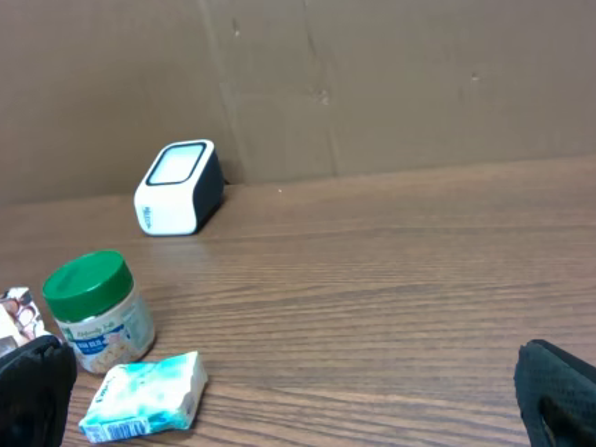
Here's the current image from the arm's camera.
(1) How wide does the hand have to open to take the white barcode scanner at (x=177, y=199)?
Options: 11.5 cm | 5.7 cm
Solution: 11.5 cm
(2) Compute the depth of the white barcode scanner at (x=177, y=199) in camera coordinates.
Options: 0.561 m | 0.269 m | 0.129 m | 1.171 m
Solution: 0.561 m
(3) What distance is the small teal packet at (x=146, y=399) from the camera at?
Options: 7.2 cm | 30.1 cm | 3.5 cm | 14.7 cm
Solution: 30.1 cm
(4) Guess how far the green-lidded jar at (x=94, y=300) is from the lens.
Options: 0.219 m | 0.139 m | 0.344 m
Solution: 0.344 m
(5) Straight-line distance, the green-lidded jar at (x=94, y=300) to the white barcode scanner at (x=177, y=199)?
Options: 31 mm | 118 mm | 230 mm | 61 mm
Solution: 230 mm
